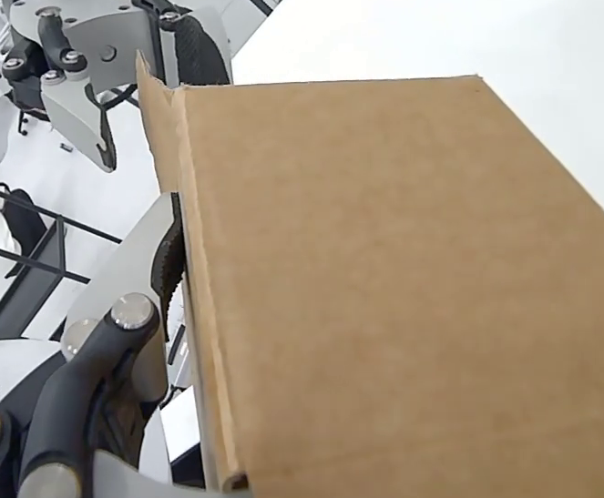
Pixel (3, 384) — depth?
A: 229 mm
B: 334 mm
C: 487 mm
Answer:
B
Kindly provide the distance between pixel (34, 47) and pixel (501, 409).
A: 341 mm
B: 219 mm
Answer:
B
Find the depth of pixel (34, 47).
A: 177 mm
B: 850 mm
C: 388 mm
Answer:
A
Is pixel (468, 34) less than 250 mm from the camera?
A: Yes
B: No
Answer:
B
